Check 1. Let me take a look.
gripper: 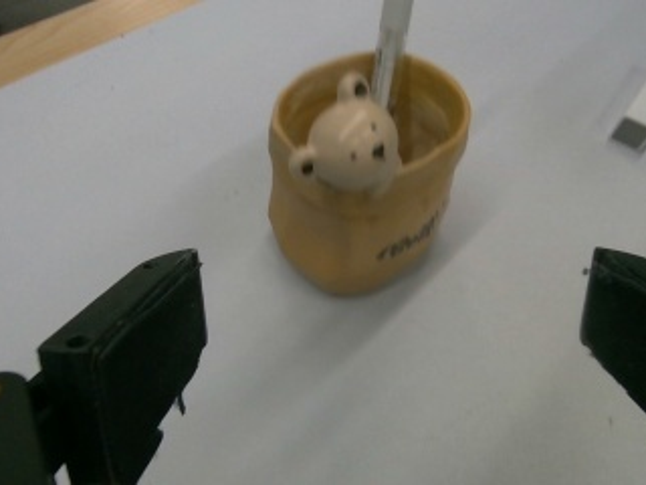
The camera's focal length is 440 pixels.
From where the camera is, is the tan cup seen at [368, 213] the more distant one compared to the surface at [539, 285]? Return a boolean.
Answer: false
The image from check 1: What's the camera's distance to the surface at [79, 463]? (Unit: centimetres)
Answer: 6.5
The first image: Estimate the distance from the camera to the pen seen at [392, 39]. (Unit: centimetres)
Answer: 17.4
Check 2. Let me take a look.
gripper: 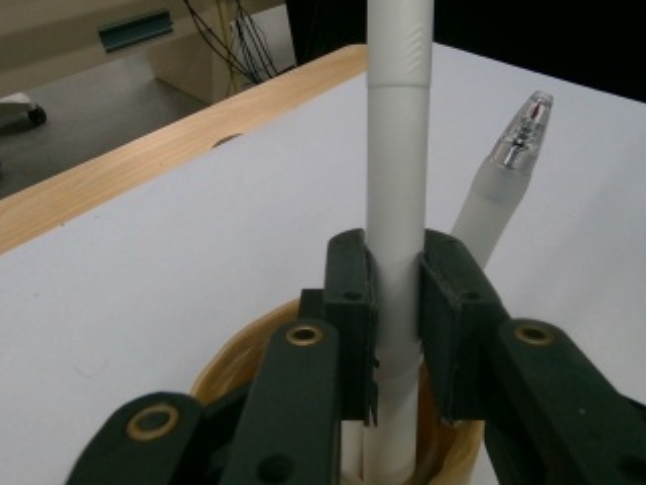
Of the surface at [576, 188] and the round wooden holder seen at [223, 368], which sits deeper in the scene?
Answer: surface at [576, 188]
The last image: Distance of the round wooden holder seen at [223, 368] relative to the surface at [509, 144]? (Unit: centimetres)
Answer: 8.0
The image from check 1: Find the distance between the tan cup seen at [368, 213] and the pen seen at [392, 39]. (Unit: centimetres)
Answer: 7.4
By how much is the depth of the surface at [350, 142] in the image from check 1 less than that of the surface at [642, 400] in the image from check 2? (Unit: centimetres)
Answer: 5.3
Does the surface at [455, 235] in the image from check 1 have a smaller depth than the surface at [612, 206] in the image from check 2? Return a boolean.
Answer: true
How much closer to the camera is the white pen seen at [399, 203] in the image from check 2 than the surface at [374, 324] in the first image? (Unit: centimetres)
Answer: 10.9
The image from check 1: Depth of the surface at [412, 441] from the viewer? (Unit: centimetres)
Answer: 17.3
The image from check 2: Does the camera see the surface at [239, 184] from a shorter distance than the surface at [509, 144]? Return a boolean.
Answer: false
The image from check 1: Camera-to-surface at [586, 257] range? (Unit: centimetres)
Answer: 21.7
